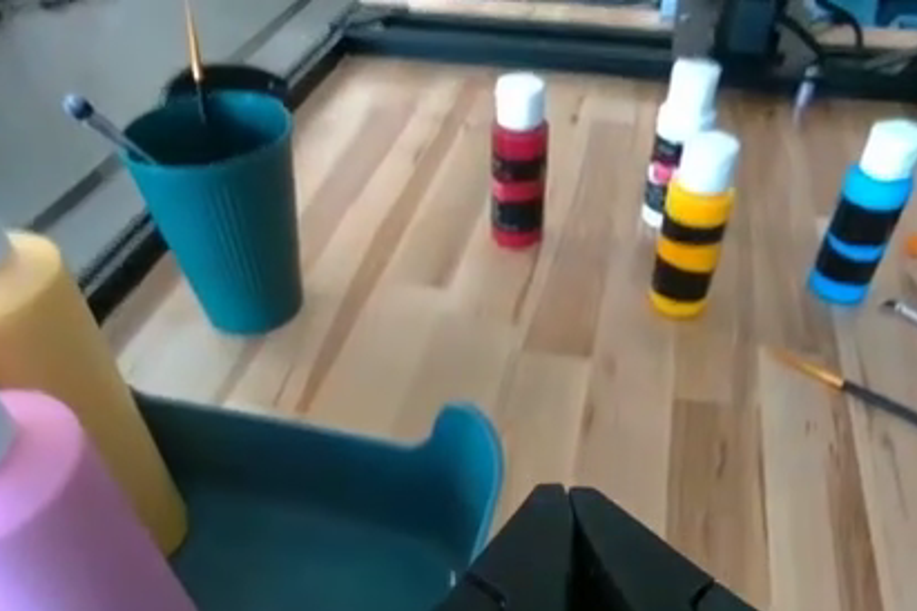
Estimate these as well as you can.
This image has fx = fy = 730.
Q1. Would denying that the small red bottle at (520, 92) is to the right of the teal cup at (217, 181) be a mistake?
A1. Yes.

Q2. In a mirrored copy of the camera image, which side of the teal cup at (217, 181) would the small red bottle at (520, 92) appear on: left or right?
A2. Left.

